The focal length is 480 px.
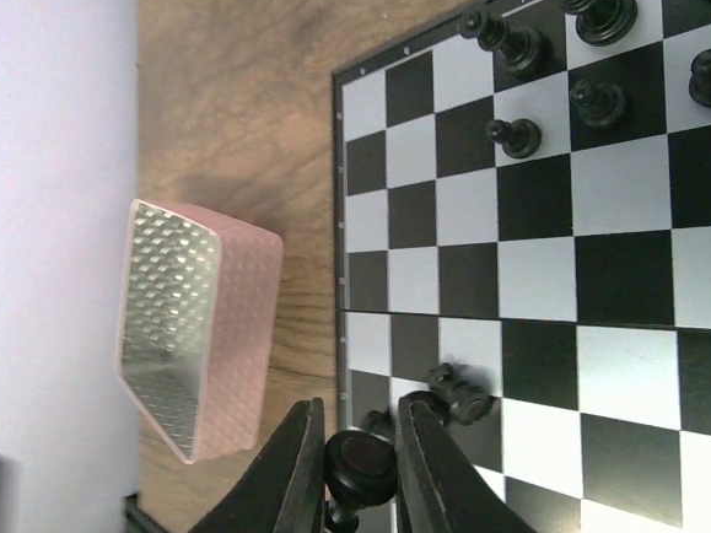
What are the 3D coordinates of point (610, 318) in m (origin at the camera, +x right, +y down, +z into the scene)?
(0.090, 0.018, 0.169)

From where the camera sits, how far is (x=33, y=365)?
541 mm

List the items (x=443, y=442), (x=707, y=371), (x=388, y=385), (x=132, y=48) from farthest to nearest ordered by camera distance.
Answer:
1. (x=132, y=48)
2. (x=388, y=385)
3. (x=707, y=371)
4. (x=443, y=442)

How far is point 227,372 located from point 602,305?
0.25 m

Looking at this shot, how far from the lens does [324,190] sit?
1.022 ft

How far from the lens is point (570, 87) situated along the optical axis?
179 millimetres

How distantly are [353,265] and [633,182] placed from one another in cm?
14.5

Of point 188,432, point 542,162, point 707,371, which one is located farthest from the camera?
point 188,432

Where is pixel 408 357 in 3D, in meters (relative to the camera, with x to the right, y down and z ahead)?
(0.026, 0.045, 0.237)

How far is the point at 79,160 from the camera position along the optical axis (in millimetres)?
587

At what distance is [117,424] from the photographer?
0.59m

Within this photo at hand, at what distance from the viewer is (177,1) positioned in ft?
1.61

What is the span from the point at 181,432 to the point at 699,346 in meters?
0.35

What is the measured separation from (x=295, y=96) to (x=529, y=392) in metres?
0.25

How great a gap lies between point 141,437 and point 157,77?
40.7cm

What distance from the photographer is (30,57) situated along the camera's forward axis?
1.839 ft

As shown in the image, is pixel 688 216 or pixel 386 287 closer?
pixel 688 216

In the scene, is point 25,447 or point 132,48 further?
point 132,48

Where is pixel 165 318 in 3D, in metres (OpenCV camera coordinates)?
(-0.187, 0.051, 0.469)

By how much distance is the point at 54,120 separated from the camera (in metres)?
0.57

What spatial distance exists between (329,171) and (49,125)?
0.45m

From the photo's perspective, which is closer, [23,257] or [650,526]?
[650,526]

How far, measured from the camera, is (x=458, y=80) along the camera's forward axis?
0.22 meters
